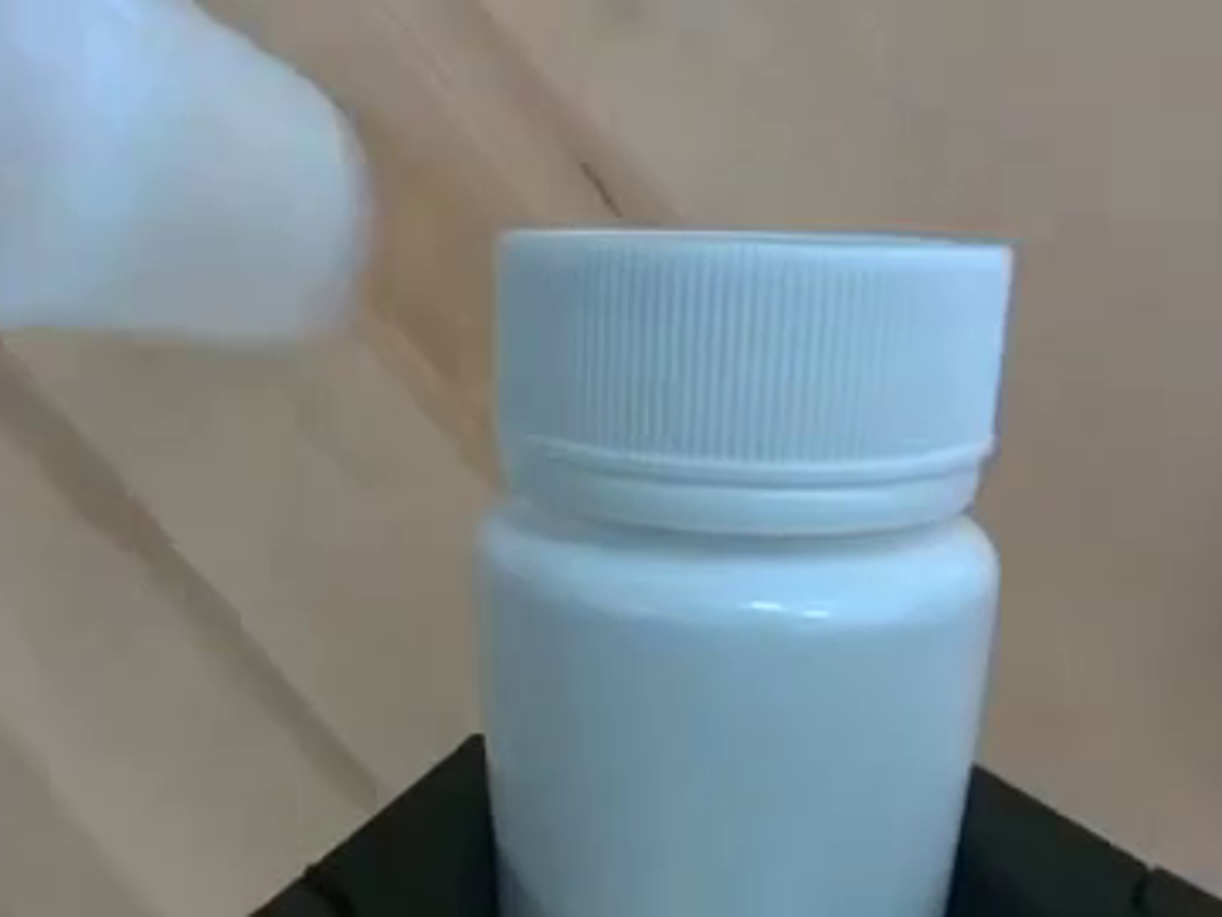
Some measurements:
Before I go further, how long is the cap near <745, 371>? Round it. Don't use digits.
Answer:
Three centimetres.
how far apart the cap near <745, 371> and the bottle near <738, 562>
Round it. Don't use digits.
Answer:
One centimetre.
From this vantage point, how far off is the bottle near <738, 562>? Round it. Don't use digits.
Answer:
Seven centimetres.
